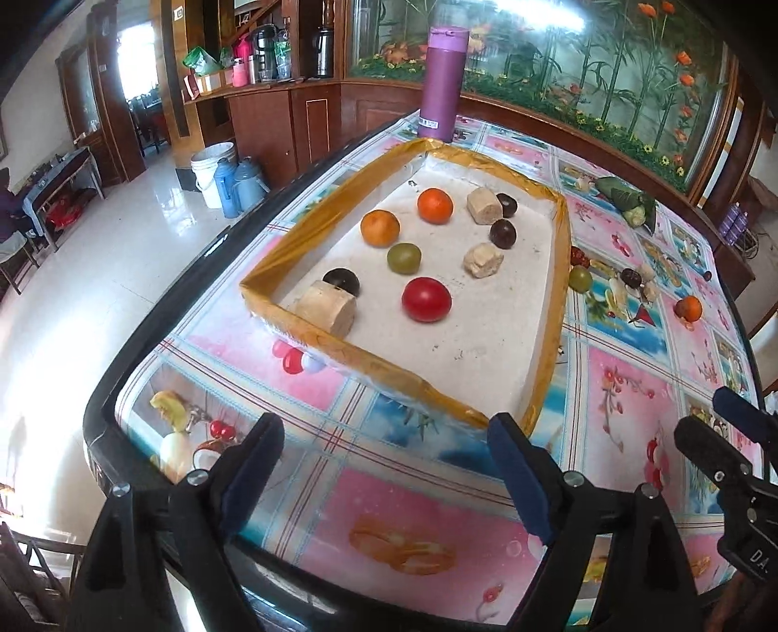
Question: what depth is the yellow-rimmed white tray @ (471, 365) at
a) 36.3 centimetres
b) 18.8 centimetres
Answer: b)

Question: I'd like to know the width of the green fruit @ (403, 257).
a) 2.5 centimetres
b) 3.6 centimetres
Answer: a)

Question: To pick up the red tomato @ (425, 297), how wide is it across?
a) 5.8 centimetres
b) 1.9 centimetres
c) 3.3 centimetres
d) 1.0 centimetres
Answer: c)

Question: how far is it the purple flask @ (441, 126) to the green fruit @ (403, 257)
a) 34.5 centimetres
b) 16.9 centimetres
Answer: a)

